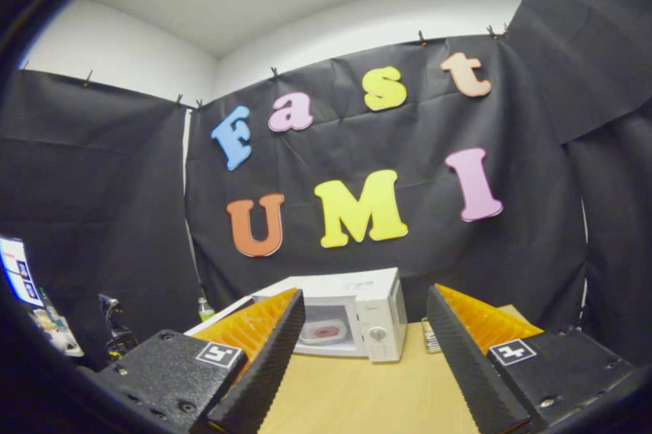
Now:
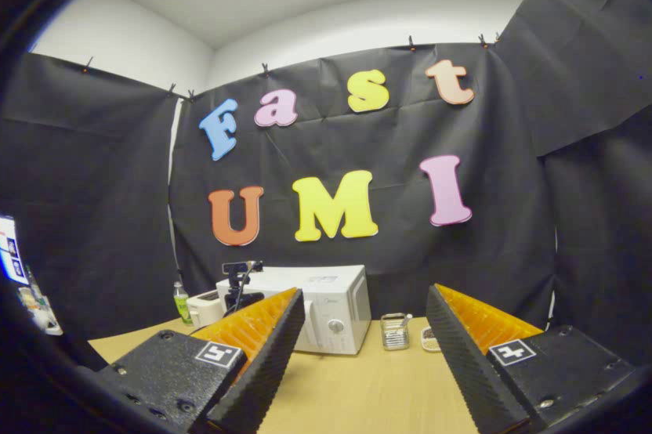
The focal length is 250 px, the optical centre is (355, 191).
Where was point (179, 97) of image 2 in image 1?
[188, 108]
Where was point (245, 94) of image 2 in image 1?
[256, 100]
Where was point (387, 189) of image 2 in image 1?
[414, 188]
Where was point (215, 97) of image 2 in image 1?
[224, 105]
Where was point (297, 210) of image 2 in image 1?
[321, 215]
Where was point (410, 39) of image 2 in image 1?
[420, 34]
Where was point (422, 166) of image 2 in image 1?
[448, 161]
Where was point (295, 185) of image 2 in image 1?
[317, 189]
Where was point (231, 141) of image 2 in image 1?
[246, 149]
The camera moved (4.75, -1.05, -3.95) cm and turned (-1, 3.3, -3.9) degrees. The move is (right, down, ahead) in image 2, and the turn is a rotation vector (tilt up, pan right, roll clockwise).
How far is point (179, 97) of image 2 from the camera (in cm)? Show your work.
In image 1: (188, 108)
Lens distortion: too large to triangulate
Depth by eye: about 121.5 cm
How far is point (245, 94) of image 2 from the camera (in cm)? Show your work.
In image 1: (256, 100)
Lens distortion: too large to triangulate
Depth by eye: about 119.1 cm
